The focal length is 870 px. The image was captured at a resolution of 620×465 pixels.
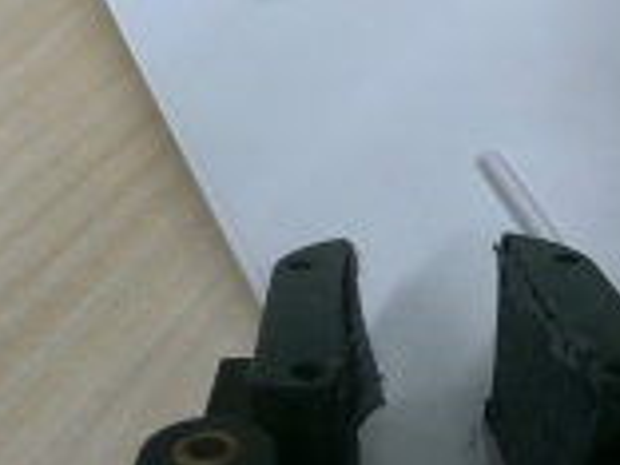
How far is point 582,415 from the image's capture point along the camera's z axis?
7.1 centimetres

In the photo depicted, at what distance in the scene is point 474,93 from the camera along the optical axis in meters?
0.122

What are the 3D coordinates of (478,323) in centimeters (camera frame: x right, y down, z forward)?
(2.0, 1.1, 10.0)

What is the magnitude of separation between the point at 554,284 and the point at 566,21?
6.6 centimetres

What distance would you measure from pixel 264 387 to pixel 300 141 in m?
0.059

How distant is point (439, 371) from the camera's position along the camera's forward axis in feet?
0.323

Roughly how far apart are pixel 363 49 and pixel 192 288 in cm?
4.7

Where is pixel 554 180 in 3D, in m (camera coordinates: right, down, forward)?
(0.032, -0.007, 0.110)

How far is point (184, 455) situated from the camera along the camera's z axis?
2.67 inches

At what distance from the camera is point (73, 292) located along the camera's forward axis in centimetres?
14.1

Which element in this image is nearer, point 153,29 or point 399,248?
point 399,248

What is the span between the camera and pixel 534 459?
83mm

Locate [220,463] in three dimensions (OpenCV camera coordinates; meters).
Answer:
(-0.007, 0.018, 0.067)

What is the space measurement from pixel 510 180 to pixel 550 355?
0.036 m

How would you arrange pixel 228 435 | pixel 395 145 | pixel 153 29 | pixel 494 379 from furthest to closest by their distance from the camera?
1. pixel 153 29
2. pixel 395 145
3. pixel 494 379
4. pixel 228 435

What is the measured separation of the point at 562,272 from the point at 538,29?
5.9 centimetres

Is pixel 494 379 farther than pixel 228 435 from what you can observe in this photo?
Yes

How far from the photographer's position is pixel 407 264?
105 mm

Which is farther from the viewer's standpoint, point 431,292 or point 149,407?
point 149,407

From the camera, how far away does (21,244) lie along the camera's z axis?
146 mm

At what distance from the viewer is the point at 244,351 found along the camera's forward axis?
5.21 inches

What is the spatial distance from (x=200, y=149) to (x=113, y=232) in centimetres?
2.5

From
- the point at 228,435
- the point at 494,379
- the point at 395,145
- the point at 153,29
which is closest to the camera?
the point at 228,435
